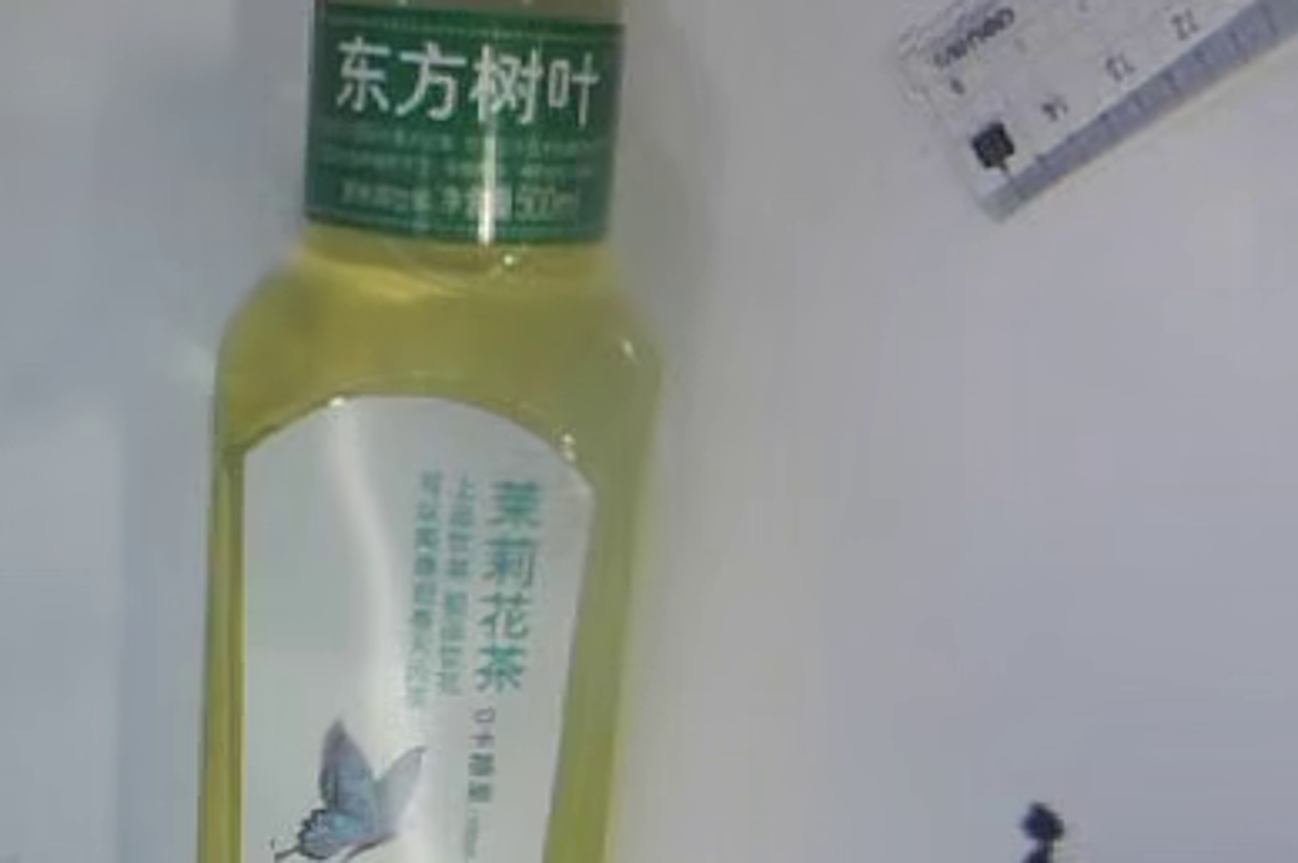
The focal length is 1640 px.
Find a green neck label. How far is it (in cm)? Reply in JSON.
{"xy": [463, 125], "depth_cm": 19.9}
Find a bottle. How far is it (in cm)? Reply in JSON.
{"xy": [439, 382], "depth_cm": 20.0}
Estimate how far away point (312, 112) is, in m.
0.21
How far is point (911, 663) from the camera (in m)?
0.27
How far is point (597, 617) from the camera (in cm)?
21.2
